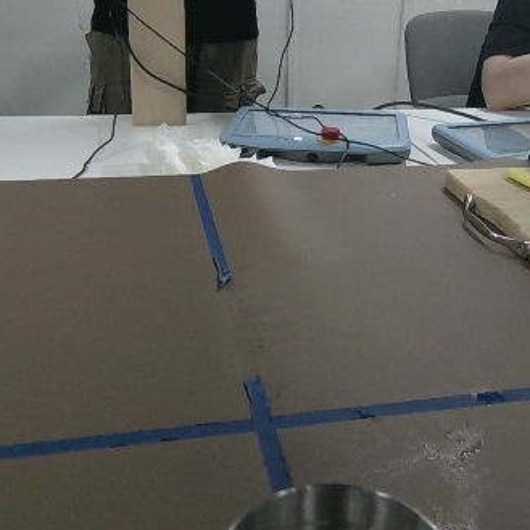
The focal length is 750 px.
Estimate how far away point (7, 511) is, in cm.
31.2
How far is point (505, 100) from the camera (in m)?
1.546
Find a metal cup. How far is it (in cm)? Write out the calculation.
Position in the image: (322, 521)
Endpoints: (236, 521), (430, 521)
Span in pixels = 430 − 236 = 194 px
Actual span ≈ 4.1 cm
Depth = focal length × actual span / span in pixels = 750 × 4.1 / 194 = 15.9 cm
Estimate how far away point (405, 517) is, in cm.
16.1
